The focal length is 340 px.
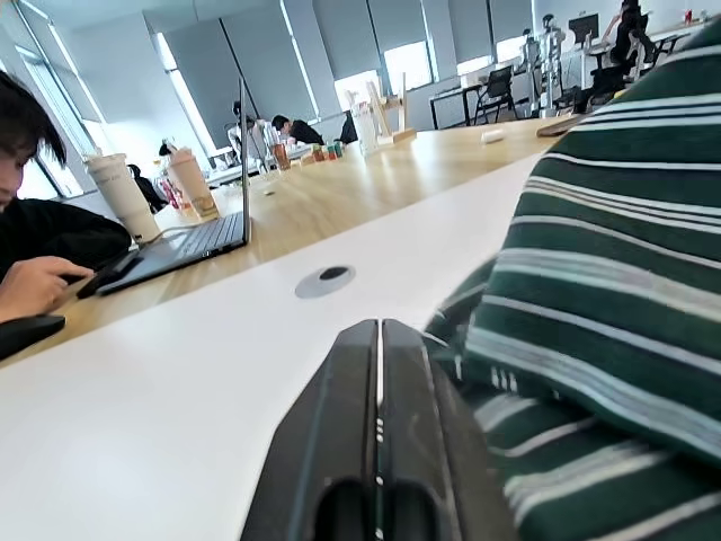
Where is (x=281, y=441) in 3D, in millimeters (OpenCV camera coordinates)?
(-16, 26, 61)

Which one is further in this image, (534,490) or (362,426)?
(534,490)

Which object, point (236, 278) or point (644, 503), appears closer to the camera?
point (644, 503)

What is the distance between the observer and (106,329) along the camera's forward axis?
37.1 cm

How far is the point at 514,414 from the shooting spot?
0.416ft

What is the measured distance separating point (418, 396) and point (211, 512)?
0.465ft

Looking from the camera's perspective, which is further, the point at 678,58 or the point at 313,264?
the point at 313,264

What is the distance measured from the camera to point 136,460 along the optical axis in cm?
19.2

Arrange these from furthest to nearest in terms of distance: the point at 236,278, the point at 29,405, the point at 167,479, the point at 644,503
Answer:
the point at 236,278, the point at 29,405, the point at 167,479, the point at 644,503

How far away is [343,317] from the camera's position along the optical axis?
26.1cm

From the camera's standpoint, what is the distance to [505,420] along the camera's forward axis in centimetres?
12.6

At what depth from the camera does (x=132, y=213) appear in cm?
77.7

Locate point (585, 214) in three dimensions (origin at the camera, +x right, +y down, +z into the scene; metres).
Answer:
(0.086, -0.032, 0.137)

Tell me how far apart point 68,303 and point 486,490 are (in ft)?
2.218

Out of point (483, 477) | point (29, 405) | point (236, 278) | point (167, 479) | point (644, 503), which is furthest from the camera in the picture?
point (236, 278)

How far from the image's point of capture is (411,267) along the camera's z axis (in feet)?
0.981

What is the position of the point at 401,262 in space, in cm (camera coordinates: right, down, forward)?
(3.0, -3.0, 31.3)

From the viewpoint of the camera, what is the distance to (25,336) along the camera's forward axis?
408mm

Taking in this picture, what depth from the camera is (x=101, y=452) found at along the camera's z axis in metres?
0.205

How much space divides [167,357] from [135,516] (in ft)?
0.470

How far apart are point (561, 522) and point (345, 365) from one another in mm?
81

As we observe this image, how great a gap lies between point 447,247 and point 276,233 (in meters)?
0.323

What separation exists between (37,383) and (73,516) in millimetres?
203
